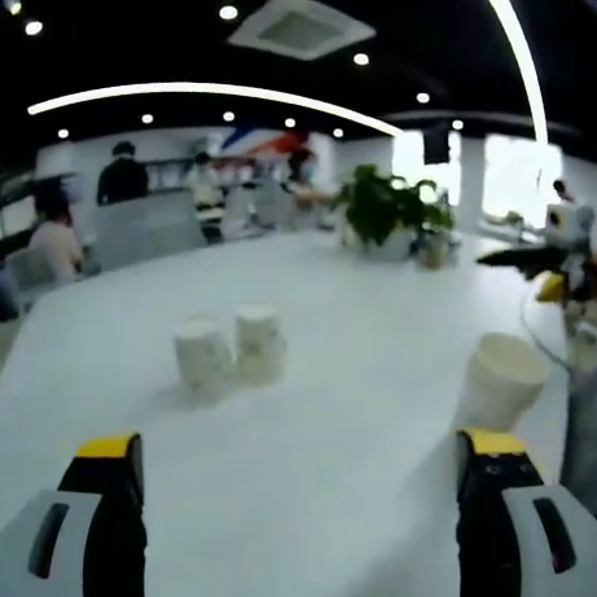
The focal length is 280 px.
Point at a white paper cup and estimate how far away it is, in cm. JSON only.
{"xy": [259, 342], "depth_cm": 29.7}
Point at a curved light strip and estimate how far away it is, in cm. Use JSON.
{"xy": [247, 90], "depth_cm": 284.3}
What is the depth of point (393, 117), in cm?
398.8
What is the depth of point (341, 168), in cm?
639.9
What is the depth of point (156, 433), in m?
0.242
